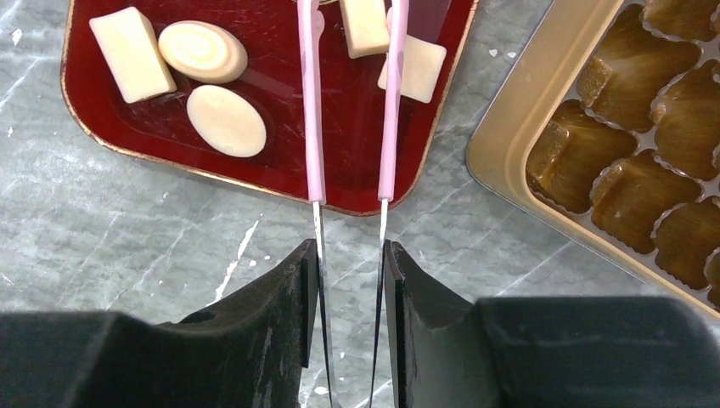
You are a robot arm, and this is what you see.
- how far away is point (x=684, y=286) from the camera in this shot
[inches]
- 7.2 in.
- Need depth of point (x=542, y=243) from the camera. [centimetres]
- 23.0 cm.
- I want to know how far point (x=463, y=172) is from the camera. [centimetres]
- 21.2 cm.
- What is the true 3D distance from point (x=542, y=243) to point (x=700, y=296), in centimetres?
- 7.8 cm.
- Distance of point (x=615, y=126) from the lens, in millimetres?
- 164 mm.
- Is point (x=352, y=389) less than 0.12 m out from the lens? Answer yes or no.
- No.
